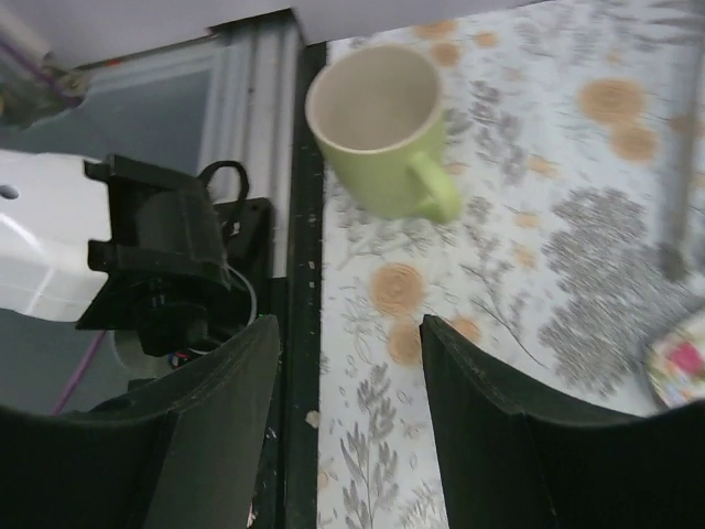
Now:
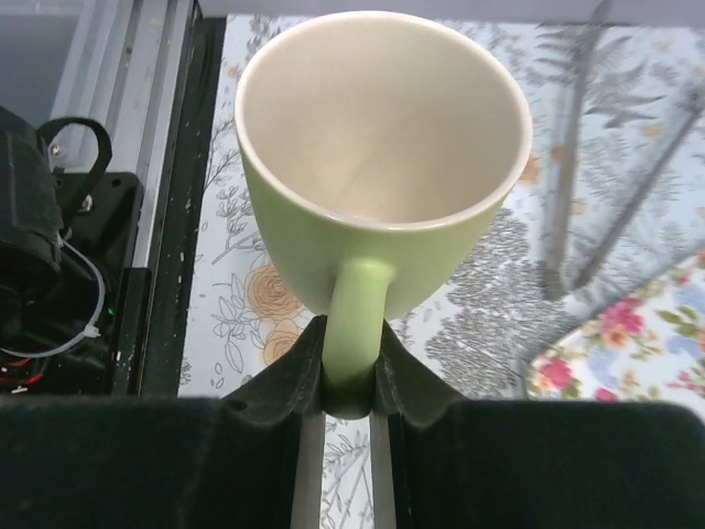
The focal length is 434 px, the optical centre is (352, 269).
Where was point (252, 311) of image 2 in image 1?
[375, 309]
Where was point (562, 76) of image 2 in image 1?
[687, 35]
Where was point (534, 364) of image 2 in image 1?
[658, 349]
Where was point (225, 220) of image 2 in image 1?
[345, 231]
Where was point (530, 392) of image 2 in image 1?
[654, 379]
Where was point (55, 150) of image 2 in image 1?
[209, 187]
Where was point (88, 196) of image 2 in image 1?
[236, 222]
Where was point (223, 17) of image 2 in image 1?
[323, 43]
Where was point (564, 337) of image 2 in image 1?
[691, 320]
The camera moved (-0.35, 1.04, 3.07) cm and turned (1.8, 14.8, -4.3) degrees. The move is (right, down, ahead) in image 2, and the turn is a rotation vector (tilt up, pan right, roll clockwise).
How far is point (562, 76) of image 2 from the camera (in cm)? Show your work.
Match in image 1: (687, 35)
Lens distortion: small
Corrected for the turn = (687, 35) rotated by (-1.8, -14.8, 4.3) degrees = (545, 102)
Shift in y = 102 - 76 = 26 px
Pixels from centre = 102 - 269 = -167 px
Depth = (focal length * move down - pixels from centre * move ahead) / shift = (434 * 1.04 - (-167) * 3.07) / 26 = (451.36 - (-512.69)) / 26 = 964.05 / 26 = 37.1 cm
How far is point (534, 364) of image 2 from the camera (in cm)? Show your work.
Match in image 1: (658, 349)
Lens distortion: small
Corrected for the turn = (658, 349) rotated by (-1.8, -14.8, 4.3) degrees = (509, 368)
Shift in x = 509 - 534 = -25 px
Pixels from centre = 509 - 352 = 157 px
Depth = (focal length * move right - pixels from centre * move ahead) / shift = (434 * (-0.35) - 157 * 3.07) / (-25) = (-151.9 - 481.99) / (-25) = -633.89 / (-25) = 25.4 cm
